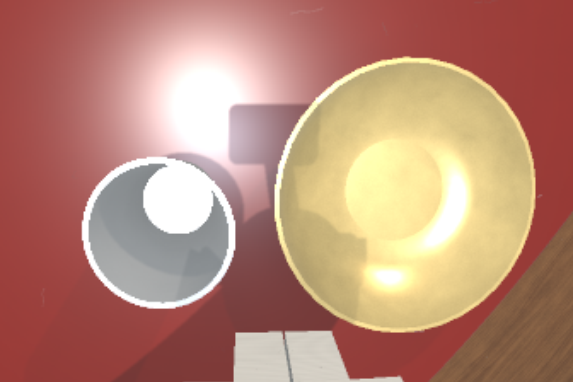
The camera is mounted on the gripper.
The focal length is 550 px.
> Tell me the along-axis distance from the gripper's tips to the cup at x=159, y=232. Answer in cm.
21.5cm
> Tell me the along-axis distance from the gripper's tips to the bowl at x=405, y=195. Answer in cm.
22.8cm
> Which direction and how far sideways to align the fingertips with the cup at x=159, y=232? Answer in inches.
left by 2.7in
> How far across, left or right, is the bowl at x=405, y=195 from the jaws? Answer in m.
right by 0.102m
